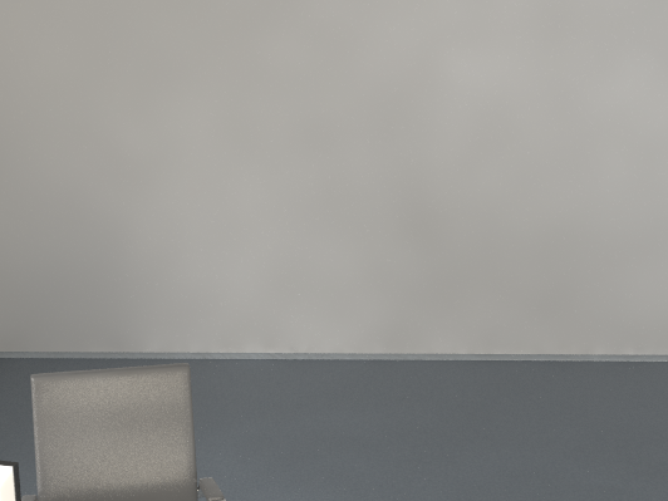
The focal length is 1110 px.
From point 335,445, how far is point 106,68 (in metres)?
2.53

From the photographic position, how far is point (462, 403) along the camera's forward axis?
6005 millimetres

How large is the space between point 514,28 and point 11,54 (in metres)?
2.82

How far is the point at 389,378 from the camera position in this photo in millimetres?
6387

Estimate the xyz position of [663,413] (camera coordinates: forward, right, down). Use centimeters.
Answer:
(586, 175, 87)

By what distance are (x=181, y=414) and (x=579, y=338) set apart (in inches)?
148

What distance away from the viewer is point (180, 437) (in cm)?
347

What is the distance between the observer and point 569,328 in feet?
21.9

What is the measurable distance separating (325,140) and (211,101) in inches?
27.0

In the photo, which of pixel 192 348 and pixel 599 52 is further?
pixel 192 348

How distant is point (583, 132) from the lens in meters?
6.39

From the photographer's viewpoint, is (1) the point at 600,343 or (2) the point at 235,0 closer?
(2) the point at 235,0

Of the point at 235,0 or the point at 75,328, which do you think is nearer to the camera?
the point at 235,0

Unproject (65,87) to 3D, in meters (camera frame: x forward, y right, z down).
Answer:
(6.38, -1.52, -0.92)

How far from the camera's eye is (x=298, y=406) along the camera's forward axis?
5969 millimetres

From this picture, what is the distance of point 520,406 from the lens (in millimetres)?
5967

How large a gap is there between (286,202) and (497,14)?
160 cm

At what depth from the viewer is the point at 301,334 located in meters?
6.71

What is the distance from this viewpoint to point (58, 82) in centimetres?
637

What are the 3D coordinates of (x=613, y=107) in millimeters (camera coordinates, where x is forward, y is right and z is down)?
(6351, 1592, -815)

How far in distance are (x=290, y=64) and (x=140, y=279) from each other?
155cm
